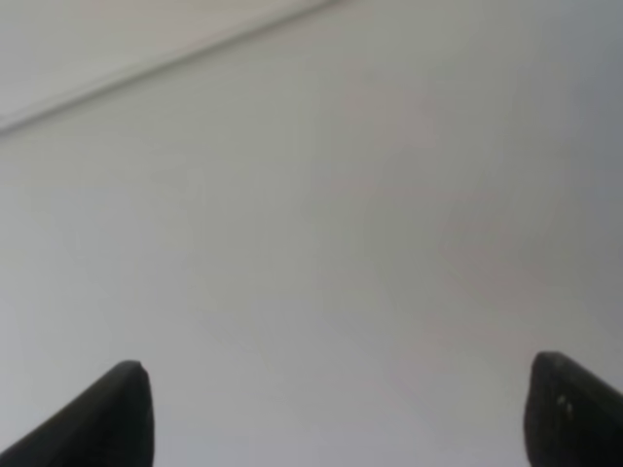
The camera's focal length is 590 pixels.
What distance separates point <53, 305> from the camera? Answer in metres. Use a full sentence. The z-distance from the camera to point <53, 305> is 0.247 m.
How far off is point <482, 109> from whoever took this picture? Answer in metres. Use a full sentence. Point <482, 109> has a depth from the camera of 0.282 m.
distance camera point <143, 142>
Answer in metres. Use a full sentence. The camera sees point <143, 142> at a depth of 0.257 m.
Estimate depth: point <95, 241>. Answer in metres. Use a full sentence. Looking through the camera, point <95, 241> is about 0.251 m away.
Estimate depth: point <568, 160>. Answer in metres. Use a full sentence. From where the picture was taken, point <568, 160> is about 0.286 m away.
